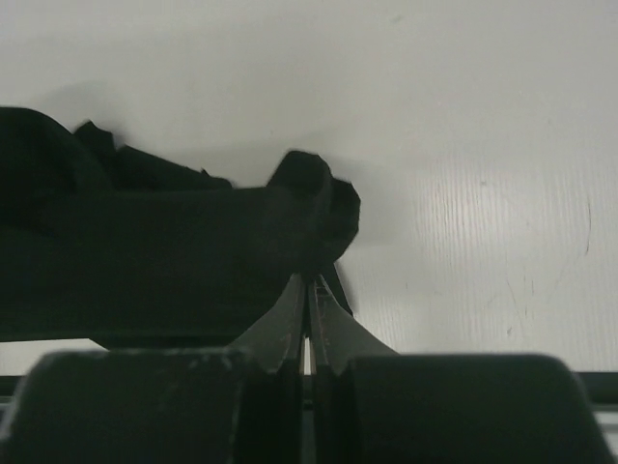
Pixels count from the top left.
how far away is pixel 336,134 from the camera in this shot
I need it in meters. Leave out the unit.
0.374

Pixel 407,314 and pixel 254,260: distance in meters? Leave out the unit.
0.161

How far away from the viewer does pixel 492,92 sit in meters? Leave out the unit.
0.339

I want to know how far pixel 514,114 is from the camera. I need it in meters. Leave out the unit.
0.337

